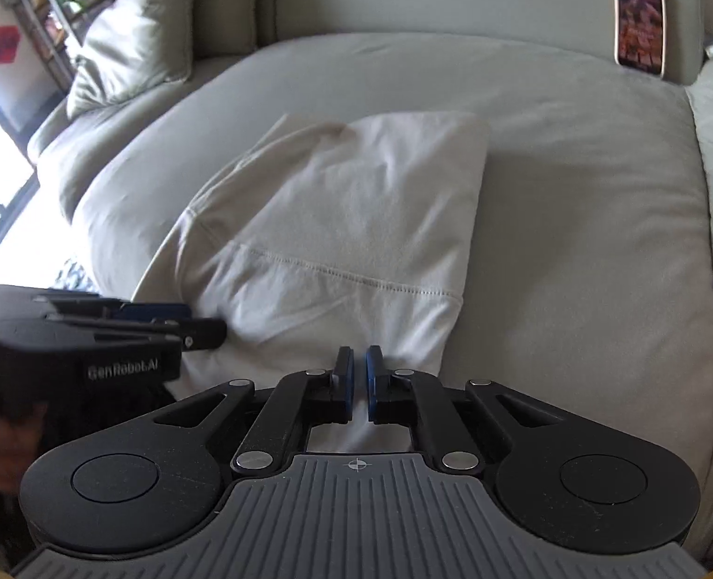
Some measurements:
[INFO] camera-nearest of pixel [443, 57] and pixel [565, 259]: pixel [565, 259]
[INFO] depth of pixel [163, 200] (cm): 38
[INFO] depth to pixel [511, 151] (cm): 28
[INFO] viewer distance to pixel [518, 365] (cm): 18
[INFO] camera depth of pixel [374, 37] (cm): 50
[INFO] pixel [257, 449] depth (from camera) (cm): 6
